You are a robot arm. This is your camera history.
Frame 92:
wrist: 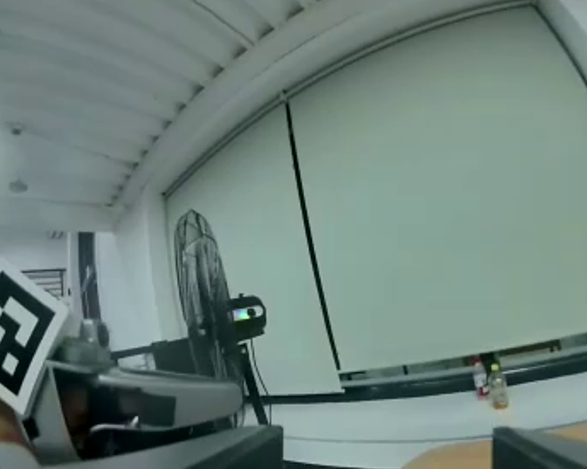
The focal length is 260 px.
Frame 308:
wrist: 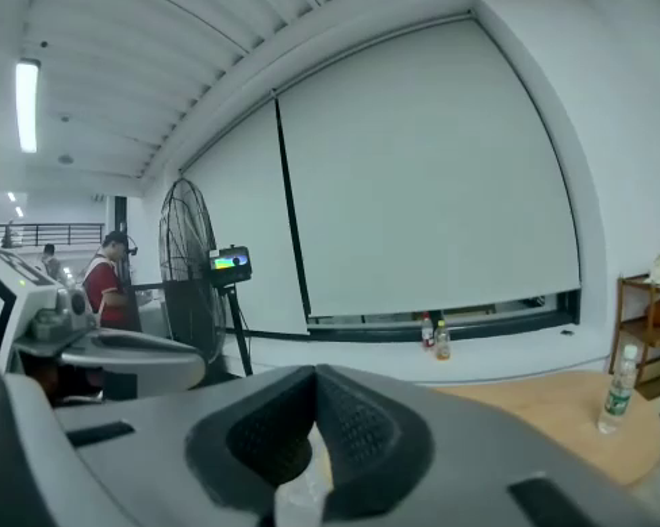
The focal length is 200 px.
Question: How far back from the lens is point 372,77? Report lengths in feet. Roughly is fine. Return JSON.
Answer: {"estimate_ft": 4}

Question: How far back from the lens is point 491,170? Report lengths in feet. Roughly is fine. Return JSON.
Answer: {"estimate_ft": 3}

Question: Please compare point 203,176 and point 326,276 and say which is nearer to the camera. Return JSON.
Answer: {"estimate": "point 326,276"}

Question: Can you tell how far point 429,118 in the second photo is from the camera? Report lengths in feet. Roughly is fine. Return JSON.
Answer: {"estimate_ft": 3}

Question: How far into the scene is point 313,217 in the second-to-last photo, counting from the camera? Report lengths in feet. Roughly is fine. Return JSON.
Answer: {"estimate_ft": 5}

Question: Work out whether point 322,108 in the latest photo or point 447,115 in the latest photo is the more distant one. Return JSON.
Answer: {"estimate": "point 322,108 in the latest photo"}

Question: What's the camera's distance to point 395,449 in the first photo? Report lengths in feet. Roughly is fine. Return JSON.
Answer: {"estimate_ft": 3}

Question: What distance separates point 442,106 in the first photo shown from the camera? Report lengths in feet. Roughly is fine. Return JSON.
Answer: {"estimate_ft": 4}

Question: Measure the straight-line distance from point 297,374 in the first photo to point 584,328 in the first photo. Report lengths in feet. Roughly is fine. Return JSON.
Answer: {"estimate_ft": 6}

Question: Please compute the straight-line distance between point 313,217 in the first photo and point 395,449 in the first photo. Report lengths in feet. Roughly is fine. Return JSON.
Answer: {"estimate_ft": 5}

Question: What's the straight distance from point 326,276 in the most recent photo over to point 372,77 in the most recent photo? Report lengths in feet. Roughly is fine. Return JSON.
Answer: {"estimate_ft": 5}

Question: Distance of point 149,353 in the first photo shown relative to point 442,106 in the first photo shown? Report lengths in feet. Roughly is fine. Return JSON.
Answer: {"estimate_ft": 7}

